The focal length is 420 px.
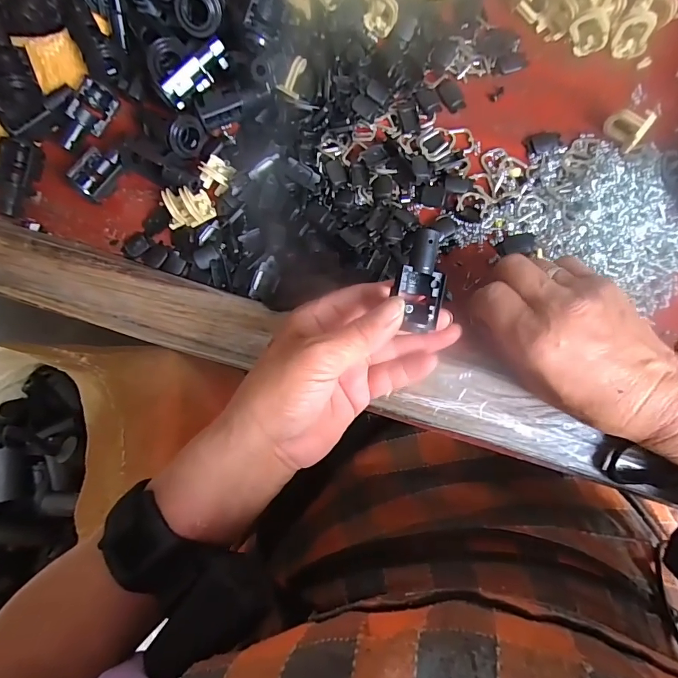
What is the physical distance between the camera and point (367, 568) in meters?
0.248

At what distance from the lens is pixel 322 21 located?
0.975 feet

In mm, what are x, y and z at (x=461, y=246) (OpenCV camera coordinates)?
(82, -62, 282)

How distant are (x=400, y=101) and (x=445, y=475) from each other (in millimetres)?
268

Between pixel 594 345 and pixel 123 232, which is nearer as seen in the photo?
pixel 594 345

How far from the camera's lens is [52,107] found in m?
0.303

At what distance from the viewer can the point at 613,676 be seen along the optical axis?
0.126m

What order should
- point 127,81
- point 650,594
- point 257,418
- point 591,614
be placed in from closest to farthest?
point 257,418 → point 591,614 → point 650,594 → point 127,81

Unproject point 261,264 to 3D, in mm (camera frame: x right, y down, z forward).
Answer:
(-51, -49, 278)

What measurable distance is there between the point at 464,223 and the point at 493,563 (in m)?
0.208

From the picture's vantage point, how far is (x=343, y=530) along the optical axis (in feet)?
0.927

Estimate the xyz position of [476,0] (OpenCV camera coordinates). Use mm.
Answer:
(98, -241, 300)

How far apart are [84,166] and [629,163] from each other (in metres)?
0.367

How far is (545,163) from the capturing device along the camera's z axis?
283mm

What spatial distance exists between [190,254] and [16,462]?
41.3 cm

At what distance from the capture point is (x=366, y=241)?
0.910 feet

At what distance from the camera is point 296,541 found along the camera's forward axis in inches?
11.33

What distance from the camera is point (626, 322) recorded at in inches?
8.18

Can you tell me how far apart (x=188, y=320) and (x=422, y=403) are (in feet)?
0.518

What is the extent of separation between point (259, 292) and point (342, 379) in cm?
8.7

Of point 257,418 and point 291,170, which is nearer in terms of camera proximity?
point 257,418

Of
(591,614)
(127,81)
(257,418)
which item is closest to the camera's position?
(257,418)

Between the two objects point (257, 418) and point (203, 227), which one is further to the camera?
point (203, 227)
